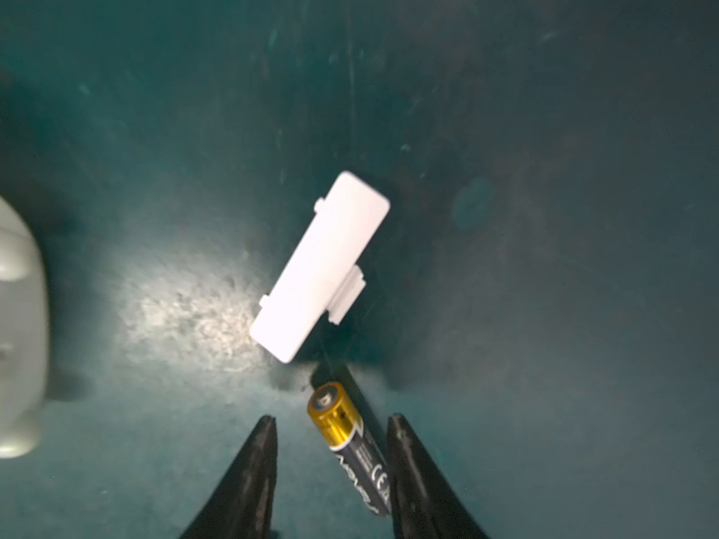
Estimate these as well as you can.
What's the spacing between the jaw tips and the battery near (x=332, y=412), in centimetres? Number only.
0.7

